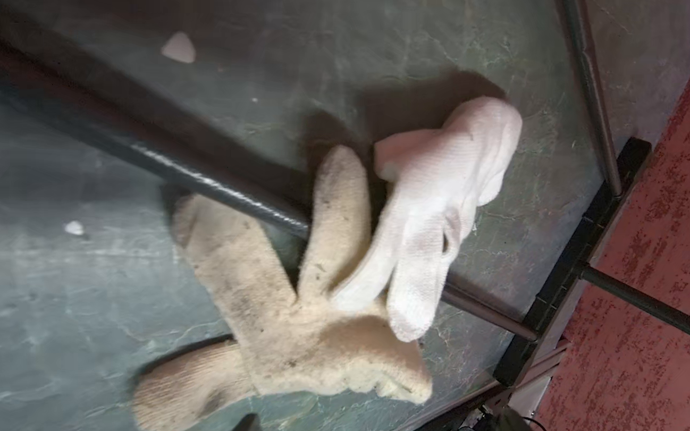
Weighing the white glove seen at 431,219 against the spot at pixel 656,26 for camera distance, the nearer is the white glove seen at 431,219.
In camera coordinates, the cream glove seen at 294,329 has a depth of 0.176 m.
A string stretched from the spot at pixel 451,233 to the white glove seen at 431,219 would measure 0.017 m.
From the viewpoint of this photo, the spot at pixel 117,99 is 0.118 m away.
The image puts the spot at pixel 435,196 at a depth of 0.171 m.
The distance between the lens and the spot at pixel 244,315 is 0.166 m.
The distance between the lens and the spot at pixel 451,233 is 0.187 m.
